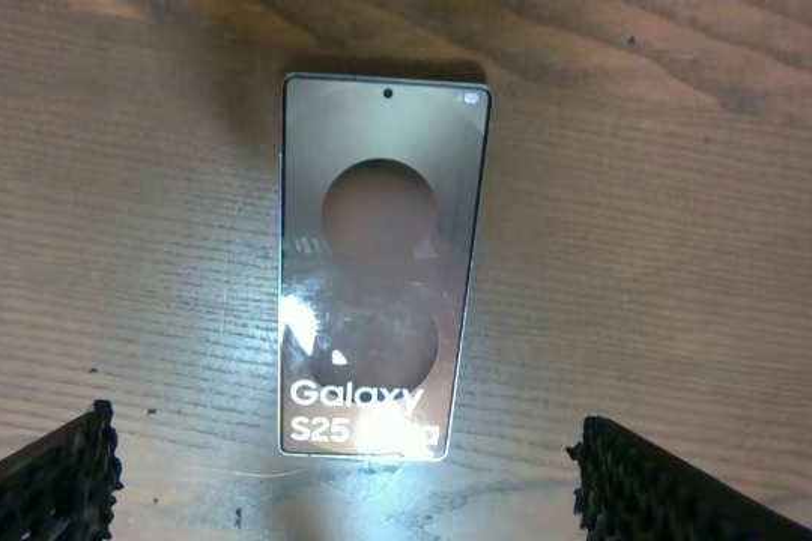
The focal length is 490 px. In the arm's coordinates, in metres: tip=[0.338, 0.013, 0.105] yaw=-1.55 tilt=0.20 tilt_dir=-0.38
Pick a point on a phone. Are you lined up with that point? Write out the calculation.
Phone: at (384, 136)
Spot straight below the gripper: (338, 281)
Gap right in the image ~ 0.017 m
Gap up in the image ~ 0.058 m
Image right, in the arm's axes = (cos(yaw), sin(yaw)) = (cos(-1.55), sin(-1.55)) = (0.021, -1.000)
Image up, in the arm's axes = (-sin(yaw), cos(yaw)) = (1.000, 0.021)
Move = gap right * image right + gap up * image up = 0.017 * (0.021, -1.000) + 0.058 * (1.000, 0.021) = (0.058, -0.016) m
New position = tip + move = (0.338, 0.013) + (0.058, -0.016) = (0.396, -0.003) m
Length of the move = sqrt(0.058**2 + (-0.016)**2) = 0.060 m
Lined up (within 0.02 m)? 0.060 >= 0.02, so no
